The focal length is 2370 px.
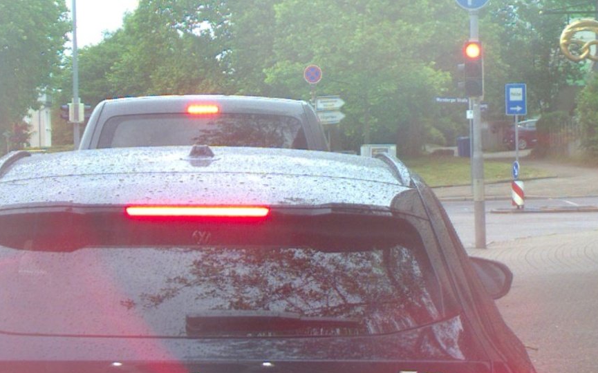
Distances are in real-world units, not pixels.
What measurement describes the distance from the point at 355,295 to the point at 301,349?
0.74ft

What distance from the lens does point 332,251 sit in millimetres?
5309

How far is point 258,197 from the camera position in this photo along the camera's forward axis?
5304 mm

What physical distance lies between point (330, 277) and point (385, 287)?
0.44 ft

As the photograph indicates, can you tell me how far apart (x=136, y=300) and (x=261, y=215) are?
340 millimetres

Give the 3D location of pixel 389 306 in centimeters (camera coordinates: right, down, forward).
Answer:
(20, 27, 530)

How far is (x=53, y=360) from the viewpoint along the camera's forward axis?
5.35m

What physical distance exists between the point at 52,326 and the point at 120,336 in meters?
0.16

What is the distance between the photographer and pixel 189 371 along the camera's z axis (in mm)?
5330

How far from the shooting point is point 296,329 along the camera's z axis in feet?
17.4

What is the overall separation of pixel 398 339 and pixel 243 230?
535mm

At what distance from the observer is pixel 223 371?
17.5ft

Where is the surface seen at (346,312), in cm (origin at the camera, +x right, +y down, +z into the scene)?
(10, 28, 527)

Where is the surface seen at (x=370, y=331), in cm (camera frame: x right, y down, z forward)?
(16, 33, 539)

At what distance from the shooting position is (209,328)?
5320 mm

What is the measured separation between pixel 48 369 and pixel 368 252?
2.51ft

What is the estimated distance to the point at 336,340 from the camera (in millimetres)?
5312

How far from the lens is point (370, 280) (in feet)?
17.6
